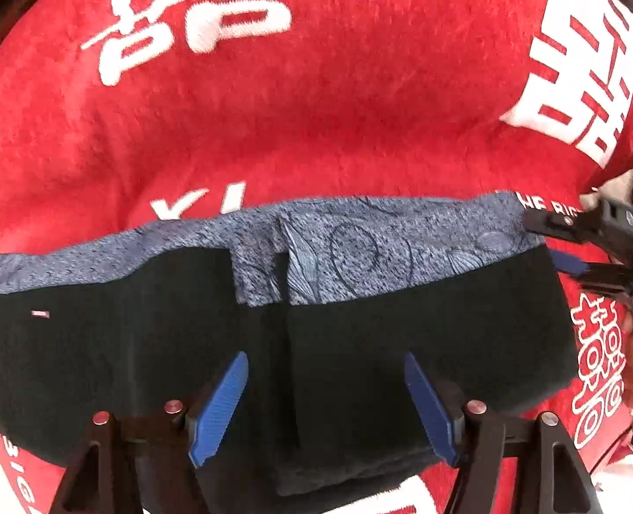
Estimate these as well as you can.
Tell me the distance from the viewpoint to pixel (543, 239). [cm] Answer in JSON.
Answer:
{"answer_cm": 16.1}
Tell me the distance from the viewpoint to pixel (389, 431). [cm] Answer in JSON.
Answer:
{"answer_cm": 10.6}
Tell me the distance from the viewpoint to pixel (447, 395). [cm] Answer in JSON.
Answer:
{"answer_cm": 7.6}
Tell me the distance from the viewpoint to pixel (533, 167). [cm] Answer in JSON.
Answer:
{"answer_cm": 25.3}
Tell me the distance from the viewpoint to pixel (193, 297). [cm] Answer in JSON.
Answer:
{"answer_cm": 14.9}
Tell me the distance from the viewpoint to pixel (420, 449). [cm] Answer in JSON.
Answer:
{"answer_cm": 10.1}
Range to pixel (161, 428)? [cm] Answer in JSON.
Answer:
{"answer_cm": 5.9}
